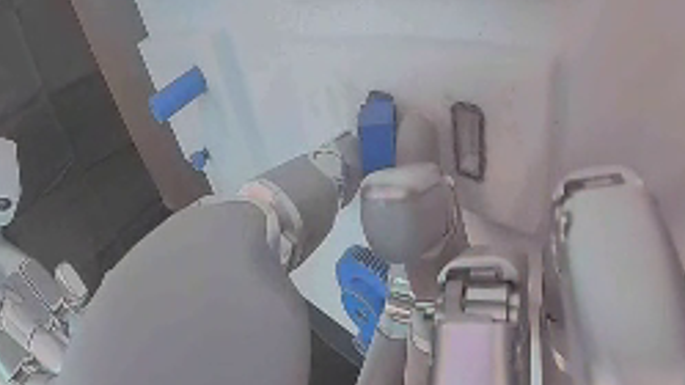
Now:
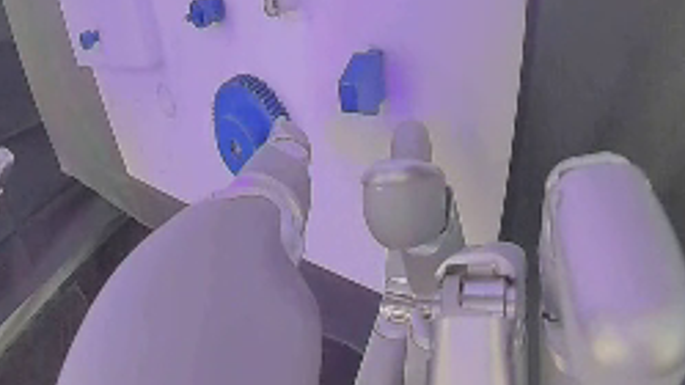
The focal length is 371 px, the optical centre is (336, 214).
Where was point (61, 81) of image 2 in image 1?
[164, 146]
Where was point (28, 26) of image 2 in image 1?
[125, 90]
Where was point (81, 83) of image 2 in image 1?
[186, 159]
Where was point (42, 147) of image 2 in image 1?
[139, 165]
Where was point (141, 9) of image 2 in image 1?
[257, 154]
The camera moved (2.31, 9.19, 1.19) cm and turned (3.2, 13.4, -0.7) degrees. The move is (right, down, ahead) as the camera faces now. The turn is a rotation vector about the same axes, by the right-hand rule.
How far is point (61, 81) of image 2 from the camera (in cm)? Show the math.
Match in image 1: (164, 146)
Lens distortion: too large to triangulate
Depth ≈ 41.9 cm
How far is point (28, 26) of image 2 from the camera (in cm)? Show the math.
Match in image 1: (125, 90)
Lens distortion: too large to triangulate
Depth ≈ 41.0 cm
